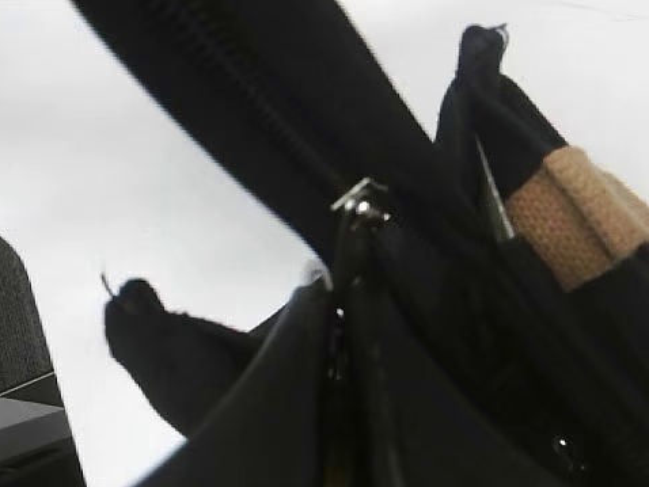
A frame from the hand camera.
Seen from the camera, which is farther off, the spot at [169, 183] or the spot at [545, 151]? The spot at [169, 183].
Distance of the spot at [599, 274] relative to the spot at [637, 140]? Around 7.8 inches.
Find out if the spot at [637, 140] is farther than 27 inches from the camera No.
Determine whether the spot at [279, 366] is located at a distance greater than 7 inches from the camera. No.
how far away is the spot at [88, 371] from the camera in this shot Around 13.4 inches.
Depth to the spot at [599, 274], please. Around 6.1 inches.
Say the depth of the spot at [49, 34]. Around 15.4 inches.
